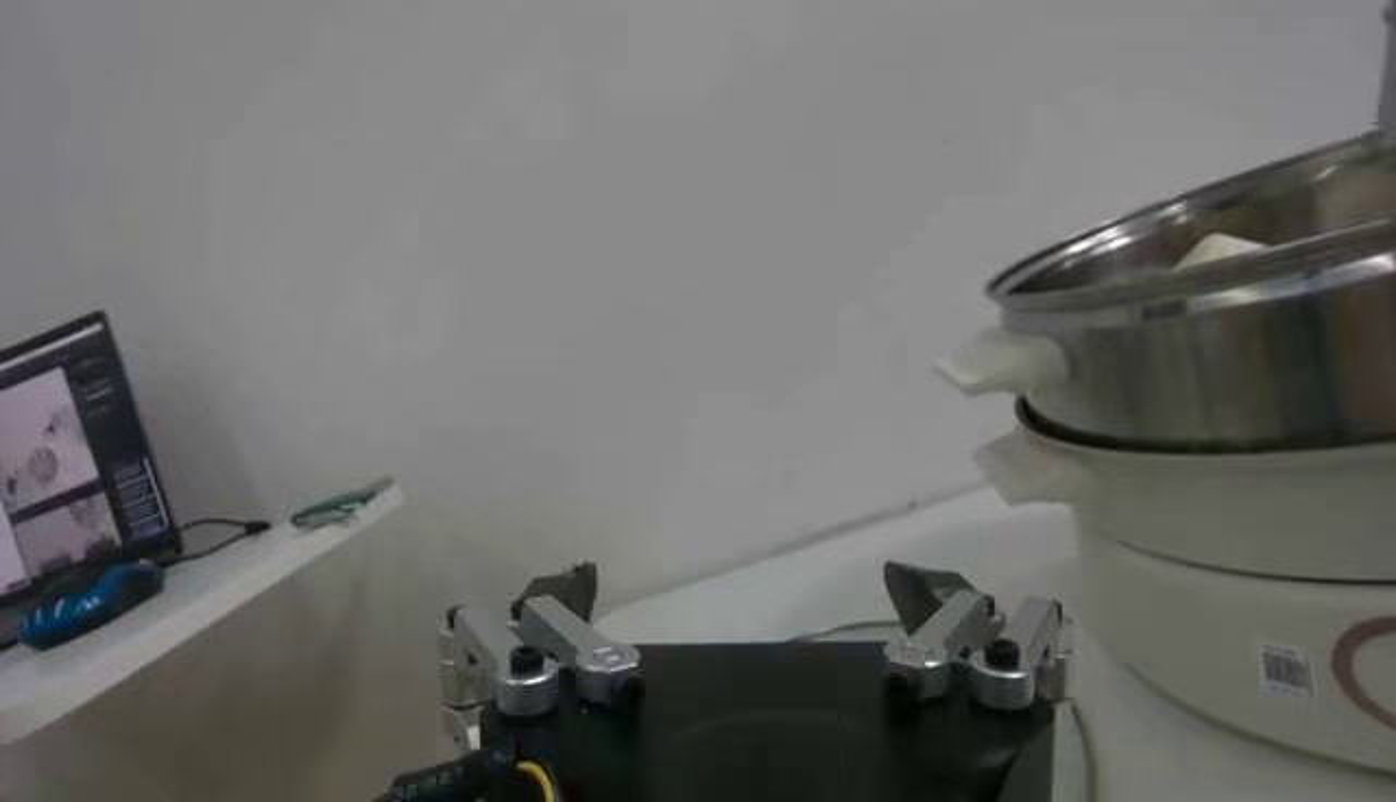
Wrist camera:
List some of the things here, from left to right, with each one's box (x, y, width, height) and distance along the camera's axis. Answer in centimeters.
- white shelf: [0, 486, 401, 259]; 34.5 cm
- blue computer mouse: [20, 560, 144, 89]; 47.4 cm
- green object: [290, 477, 103, 53]; 55.8 cm
- stainless steel steamer pot: [938, 135, 458, 316]; 24.2 cm
- white electric cooker: [938, 33, 458, 738]; 26.2 cm

